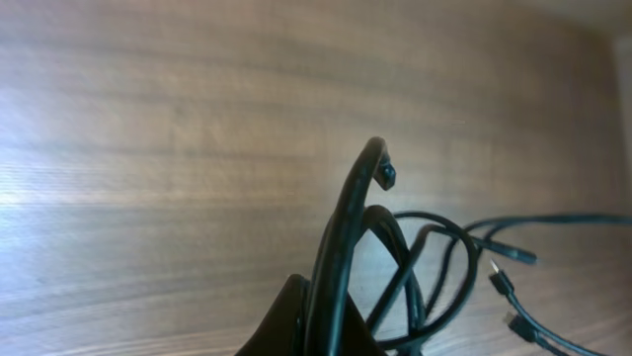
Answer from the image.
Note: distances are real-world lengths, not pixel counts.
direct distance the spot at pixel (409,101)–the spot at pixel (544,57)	381 mm
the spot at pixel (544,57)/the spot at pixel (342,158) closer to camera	the spot at pixel (342,158)
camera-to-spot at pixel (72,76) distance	286 mm
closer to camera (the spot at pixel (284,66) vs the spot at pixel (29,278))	the spot at pixel (29,278)
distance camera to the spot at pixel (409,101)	459 mm
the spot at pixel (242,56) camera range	357 mm
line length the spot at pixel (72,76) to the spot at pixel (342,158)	284 mm
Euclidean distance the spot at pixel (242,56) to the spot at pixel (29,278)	283 mm
